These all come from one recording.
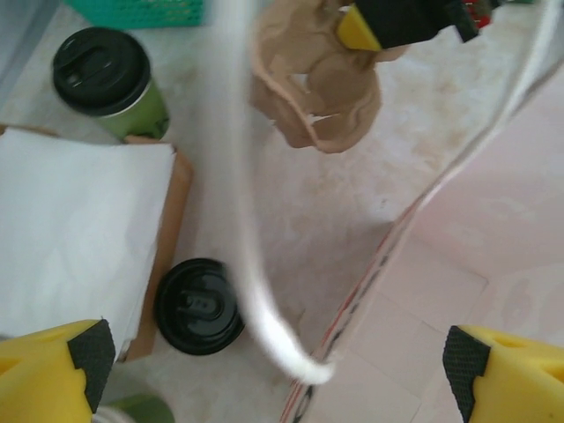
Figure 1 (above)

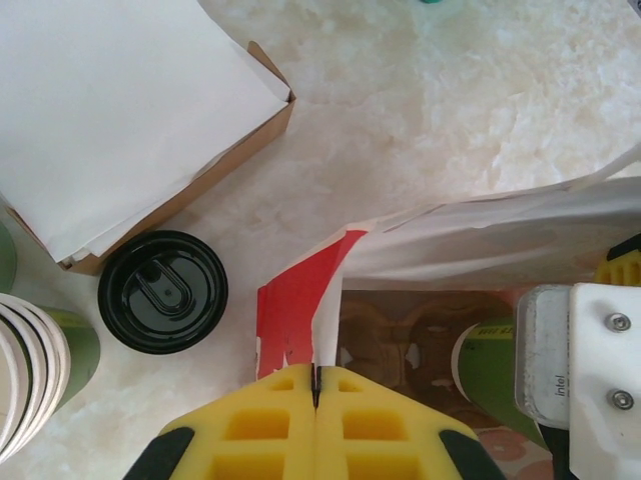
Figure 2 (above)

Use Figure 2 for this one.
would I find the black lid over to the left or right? Left
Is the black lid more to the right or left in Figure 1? Left
